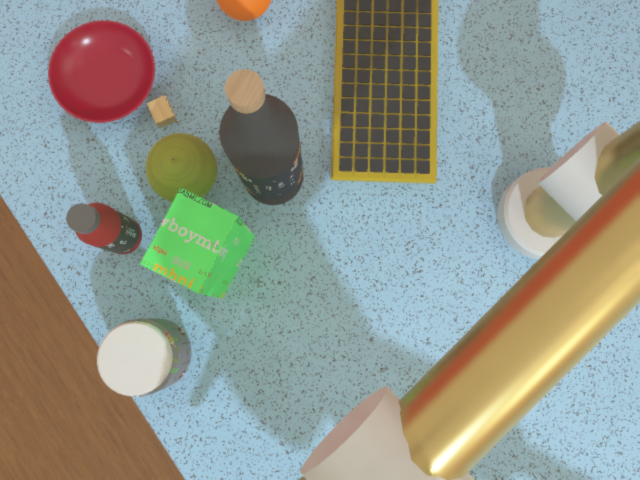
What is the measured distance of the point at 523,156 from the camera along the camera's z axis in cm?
79.1

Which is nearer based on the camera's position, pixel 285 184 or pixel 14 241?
pixel 285 184

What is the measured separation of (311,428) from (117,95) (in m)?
0.479

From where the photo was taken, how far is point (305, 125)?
2.613 ft

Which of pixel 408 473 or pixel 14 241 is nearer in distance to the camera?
pixel 408 473

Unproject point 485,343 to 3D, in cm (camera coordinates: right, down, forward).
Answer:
(10.6, 6.6, 40.2)

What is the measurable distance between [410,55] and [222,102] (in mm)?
245

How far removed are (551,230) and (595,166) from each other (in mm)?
150

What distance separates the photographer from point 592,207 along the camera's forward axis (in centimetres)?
41.5

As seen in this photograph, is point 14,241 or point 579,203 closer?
point 579,203

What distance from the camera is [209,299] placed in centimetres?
76.9

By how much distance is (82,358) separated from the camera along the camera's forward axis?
1673 mm

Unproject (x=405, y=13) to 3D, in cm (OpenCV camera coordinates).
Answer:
(10.8, -28.7, 79.7)

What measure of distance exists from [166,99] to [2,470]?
1318 mm

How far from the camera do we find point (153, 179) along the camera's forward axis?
723 millimetres

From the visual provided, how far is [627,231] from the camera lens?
387 mm

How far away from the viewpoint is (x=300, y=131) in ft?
2.610
